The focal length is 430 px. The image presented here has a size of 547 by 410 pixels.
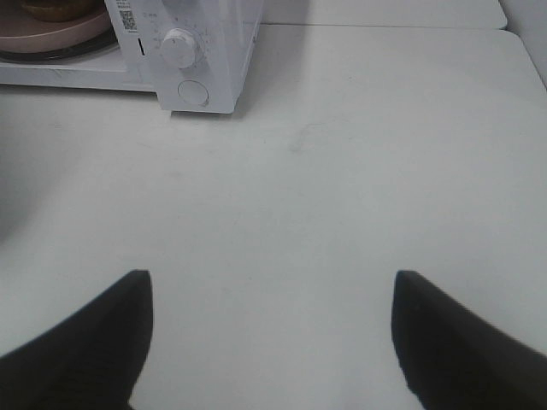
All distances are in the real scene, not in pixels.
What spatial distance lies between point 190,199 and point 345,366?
0.228 m

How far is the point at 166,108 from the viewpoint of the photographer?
0.533 metres

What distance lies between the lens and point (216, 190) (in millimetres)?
463

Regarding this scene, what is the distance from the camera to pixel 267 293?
379 mm

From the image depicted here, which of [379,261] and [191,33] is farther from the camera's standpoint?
[191,33]

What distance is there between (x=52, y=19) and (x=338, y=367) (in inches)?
22.52

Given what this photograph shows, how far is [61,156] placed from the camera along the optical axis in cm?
50.8

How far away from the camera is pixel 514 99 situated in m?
0.550

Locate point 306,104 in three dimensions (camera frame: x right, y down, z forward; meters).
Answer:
(0.043, -0.111, 0.559)

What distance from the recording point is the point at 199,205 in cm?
45.0

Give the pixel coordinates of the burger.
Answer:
[55, 8]

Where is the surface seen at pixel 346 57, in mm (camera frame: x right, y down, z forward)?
(107, -193, 629)

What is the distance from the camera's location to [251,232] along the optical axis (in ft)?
1.391

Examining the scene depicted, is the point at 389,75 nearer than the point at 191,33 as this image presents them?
No

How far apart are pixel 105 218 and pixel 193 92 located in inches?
6.96

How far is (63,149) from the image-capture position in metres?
0.516

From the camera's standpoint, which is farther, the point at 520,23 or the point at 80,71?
the point at 520,23

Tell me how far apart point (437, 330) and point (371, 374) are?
10.37 inches
